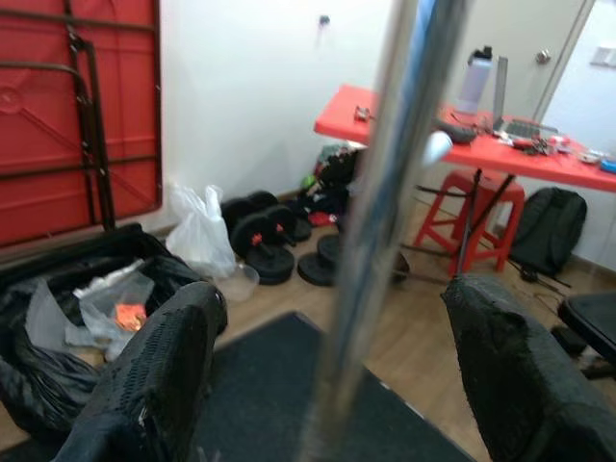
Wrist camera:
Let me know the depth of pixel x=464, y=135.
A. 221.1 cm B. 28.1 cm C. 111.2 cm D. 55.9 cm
C. 111.2 cm
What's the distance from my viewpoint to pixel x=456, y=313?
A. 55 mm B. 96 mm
B. 96 mm
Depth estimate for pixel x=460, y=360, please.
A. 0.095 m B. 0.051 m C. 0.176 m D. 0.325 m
A. 0.095 m
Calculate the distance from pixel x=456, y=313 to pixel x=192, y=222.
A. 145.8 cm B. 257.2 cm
A. 145.8 cm
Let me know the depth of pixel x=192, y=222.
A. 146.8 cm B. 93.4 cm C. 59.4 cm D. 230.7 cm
A. 146.8 cm
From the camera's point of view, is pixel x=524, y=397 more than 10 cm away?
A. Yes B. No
B. No
